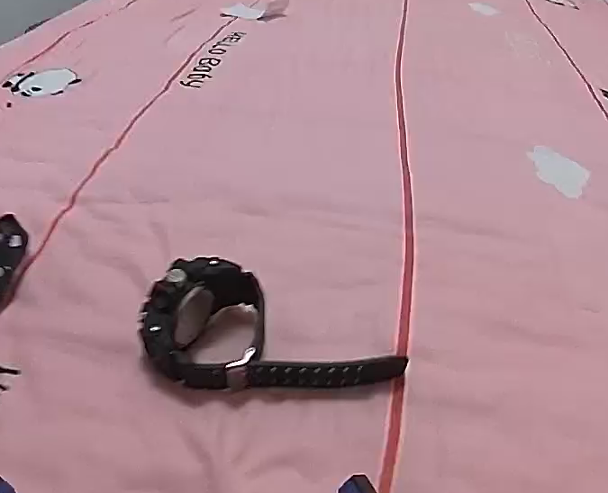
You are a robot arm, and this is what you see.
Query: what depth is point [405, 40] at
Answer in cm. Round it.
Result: 71 centimetres
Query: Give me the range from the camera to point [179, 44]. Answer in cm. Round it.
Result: 69 centimetres
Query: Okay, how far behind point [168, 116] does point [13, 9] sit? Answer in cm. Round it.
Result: 165 centimetres
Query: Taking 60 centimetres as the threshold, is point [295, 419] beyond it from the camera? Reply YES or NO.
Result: NO
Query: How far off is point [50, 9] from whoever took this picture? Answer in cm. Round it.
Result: 241 centimetres
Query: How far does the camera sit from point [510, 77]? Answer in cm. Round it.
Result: 62 centimetres
